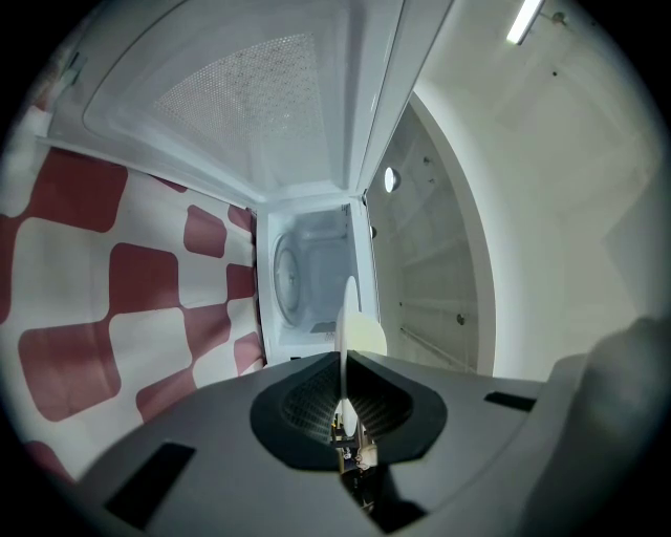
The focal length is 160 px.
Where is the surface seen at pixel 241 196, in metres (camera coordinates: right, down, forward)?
(-0.163, -0.128, 0.234)

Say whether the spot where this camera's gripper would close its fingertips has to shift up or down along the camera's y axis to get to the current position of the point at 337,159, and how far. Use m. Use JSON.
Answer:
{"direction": "up", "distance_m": 0.197}

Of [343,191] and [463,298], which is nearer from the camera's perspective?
[343,191]

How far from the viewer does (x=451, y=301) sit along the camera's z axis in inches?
108.16

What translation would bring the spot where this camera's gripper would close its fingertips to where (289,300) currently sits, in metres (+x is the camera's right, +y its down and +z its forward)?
(-0.132, 0.023, 0.296)

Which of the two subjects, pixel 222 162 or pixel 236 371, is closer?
pixel 222 162

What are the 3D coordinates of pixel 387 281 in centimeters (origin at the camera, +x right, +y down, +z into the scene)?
(172.6, 34.9, 528.7)

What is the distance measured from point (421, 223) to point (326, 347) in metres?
3.93

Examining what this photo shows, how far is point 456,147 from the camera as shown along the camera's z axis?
111.6 centimetres

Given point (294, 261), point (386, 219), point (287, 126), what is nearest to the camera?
point (287, 126)

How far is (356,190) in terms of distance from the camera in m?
0.27

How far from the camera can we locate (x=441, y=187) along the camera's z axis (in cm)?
250.1

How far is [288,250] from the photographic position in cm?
42.4

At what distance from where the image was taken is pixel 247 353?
0.26 metres

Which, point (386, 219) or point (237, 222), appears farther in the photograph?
point (386, 219)

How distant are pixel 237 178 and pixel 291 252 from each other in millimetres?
277

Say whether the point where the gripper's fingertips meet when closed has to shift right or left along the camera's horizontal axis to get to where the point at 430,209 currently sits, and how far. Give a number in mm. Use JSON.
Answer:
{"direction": "right", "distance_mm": 2004}

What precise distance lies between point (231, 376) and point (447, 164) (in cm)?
206.3

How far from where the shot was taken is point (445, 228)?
2691mm

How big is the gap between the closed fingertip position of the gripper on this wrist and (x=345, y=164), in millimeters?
209

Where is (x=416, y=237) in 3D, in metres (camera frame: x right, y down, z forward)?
(2.017, -0.859, 3.727)

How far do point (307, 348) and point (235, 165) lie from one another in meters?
0.32

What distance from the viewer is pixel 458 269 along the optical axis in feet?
8.16

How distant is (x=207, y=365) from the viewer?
162 mm

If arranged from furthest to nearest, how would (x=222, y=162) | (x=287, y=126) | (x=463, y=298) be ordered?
(x=463, y=298) > (x=222, y=162) > (x=287, y=126)

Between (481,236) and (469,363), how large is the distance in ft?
8.60

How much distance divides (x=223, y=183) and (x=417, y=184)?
4.09 metres
